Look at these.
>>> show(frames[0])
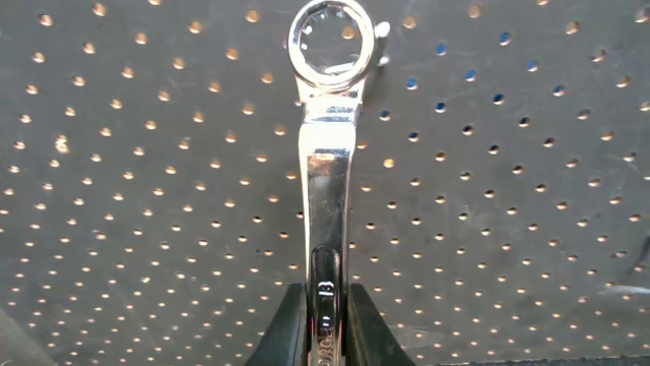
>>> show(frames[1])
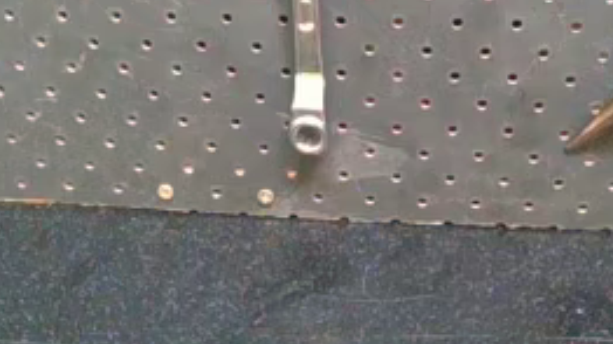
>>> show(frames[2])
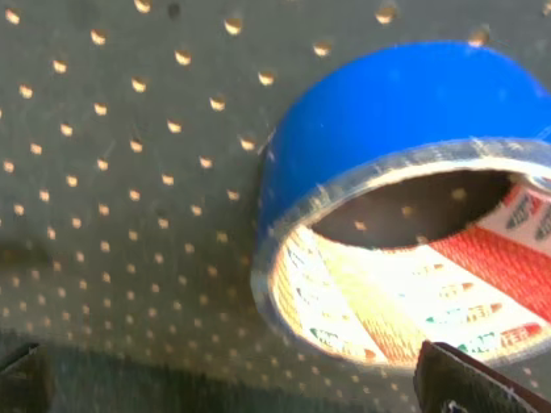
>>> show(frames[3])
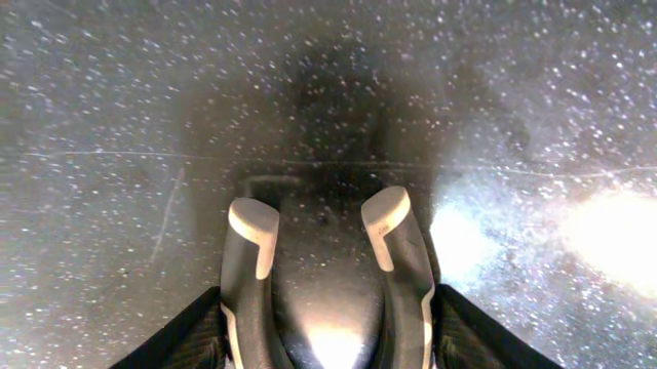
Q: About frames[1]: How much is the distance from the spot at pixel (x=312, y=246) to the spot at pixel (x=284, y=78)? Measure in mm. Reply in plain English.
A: It comes to 83 mm.
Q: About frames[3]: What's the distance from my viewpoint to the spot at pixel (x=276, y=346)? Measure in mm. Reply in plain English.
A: 96 mm, roughly.
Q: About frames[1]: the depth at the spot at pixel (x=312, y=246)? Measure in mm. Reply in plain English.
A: 373 mm or so.
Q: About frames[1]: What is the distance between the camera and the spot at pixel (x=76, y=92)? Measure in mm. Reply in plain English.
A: 380 mm from the camera.
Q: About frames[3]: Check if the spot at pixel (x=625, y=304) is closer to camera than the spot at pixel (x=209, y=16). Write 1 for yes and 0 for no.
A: 0
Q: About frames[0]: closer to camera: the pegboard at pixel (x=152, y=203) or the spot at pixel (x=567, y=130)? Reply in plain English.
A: It looks like the spot at pixel (x=567, y=130) is nearer.
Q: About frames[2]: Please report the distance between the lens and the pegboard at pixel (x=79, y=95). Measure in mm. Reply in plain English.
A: Roughly 137 mm.
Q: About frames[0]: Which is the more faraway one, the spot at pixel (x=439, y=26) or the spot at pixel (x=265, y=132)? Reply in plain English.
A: The spot at pixel (x=265, y=132) is the farther one.
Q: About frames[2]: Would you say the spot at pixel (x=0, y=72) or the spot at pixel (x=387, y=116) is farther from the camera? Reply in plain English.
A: The more distant is the spot at pixel (x=0, y=72).
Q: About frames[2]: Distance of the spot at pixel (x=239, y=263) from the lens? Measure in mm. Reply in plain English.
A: About 193 mm.
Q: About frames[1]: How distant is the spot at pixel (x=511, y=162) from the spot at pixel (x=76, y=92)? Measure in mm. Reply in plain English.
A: Straight line: 215 mm.
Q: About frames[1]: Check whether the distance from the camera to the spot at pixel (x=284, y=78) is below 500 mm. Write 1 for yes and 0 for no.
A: 1
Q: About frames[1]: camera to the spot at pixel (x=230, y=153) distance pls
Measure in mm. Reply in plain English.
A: It's roughly 382 mm from the lens.
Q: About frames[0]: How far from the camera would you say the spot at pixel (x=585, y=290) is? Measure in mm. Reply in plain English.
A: Roughly 208 mm.
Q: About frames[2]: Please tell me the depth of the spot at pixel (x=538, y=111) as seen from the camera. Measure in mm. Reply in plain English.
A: I'd say 105 mm.
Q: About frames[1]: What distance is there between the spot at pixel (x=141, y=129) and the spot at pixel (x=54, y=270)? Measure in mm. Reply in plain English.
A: It comes to 78 mm.
